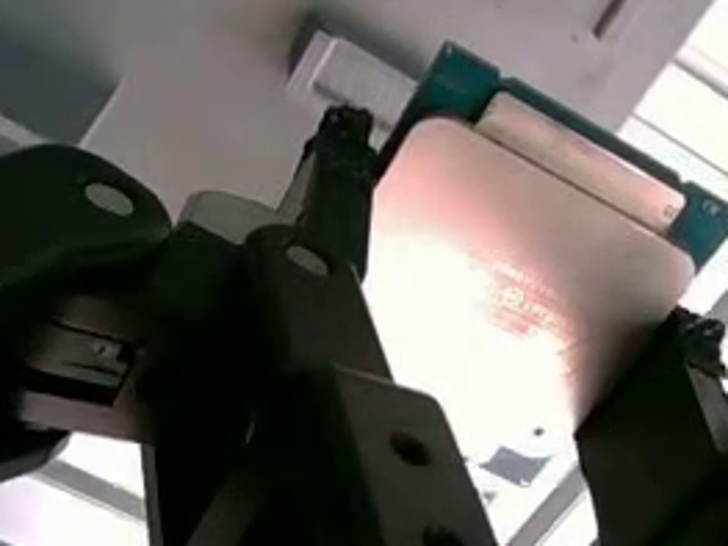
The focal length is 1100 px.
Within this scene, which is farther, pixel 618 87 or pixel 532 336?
pixel 618 87

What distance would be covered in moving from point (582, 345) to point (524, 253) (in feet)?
0.055

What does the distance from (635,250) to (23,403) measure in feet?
0.254

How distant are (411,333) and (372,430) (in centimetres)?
6.2

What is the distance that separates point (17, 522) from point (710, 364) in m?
0.263

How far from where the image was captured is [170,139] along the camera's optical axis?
0.897ft

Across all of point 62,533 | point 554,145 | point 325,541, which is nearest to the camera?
point 325,541

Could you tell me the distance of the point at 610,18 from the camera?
9.57 inches

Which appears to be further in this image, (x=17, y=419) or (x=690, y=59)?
(x=690, y=59)

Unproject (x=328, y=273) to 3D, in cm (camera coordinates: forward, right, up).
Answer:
(11.0, -0.3, 0.0)

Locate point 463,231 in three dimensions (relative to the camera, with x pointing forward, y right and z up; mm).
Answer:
(142, 13, 5)

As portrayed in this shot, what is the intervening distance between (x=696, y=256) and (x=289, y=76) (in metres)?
0.144

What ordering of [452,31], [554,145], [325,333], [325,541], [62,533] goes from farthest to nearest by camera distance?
1. [62,533]
2. [452,31]
3. [554,145]
4. [325,333]
5. [325,541]

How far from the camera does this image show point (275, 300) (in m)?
0.101

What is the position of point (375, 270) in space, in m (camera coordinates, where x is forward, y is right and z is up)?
(0.141, 0.002, 0.000)

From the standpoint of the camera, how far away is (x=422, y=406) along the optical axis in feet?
0.301

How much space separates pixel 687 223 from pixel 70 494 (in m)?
0.248

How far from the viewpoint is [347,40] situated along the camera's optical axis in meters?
0.256

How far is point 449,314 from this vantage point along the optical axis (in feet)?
0.488

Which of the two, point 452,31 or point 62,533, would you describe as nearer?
point 452,31

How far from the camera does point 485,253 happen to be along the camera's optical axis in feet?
0.473

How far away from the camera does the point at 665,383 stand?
0.141 m

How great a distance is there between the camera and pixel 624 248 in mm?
140
